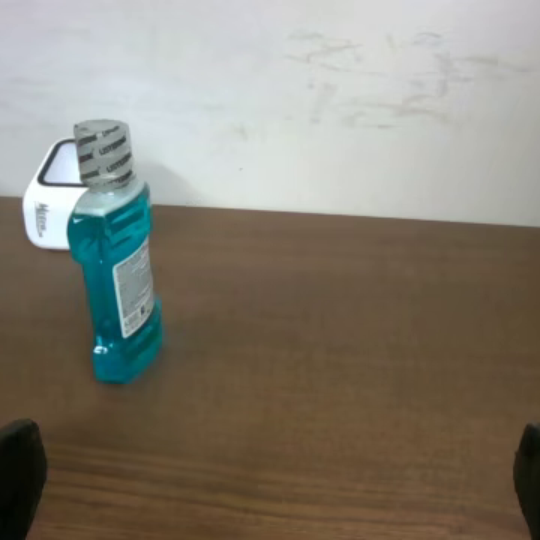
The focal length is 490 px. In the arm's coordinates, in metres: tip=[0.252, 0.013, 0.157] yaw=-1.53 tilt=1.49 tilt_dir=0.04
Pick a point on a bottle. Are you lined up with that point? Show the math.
Bottle: pixel (110, 222)
Where the gripper would land, going straight down: below the picture
Error right in the picture ≈ -0.099 m
Error up in the picture ≈ 0.197 m
Picture right, in the arm's axes = (cos(yaw), sin(yaw)) = (cos(-1.53), sin(-1.53)) = (0.041, -0.999)
Picture up, in the arm's axes = (-sin(yaw), cos(yaw)) = (0.999, 0.041)
Move = error right · picture right + error up · picture up = -0.099 · (0.041, -0.999) + 0.197 · (0.999, 0.041) = (0.193, 0.107) m
Goal = tip + move = (0.252, 0.013) + (0.193, 0.107) = (0.445, 0.120) m
Length of the move = √(0.193² + 0.107²) = 0.221 m
Lined up (within 0.02 m)? 0.221 ≥ 0.02, so no
